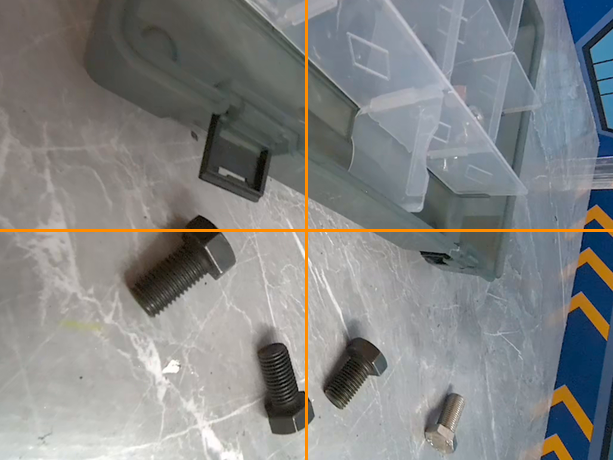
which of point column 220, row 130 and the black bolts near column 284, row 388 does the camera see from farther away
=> the black bolts near column 284, row 388
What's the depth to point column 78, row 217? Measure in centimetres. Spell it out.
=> fourteen centimetres
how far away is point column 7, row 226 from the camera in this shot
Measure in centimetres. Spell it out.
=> thirteen centimetres
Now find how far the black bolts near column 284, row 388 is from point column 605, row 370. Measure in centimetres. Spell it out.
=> seventy-four centimetres
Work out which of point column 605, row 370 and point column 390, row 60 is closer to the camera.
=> point column 390, row 60
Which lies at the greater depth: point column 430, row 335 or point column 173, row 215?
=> point column 430, row 335
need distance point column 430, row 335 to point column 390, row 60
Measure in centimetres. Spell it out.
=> twenty-two centimetres
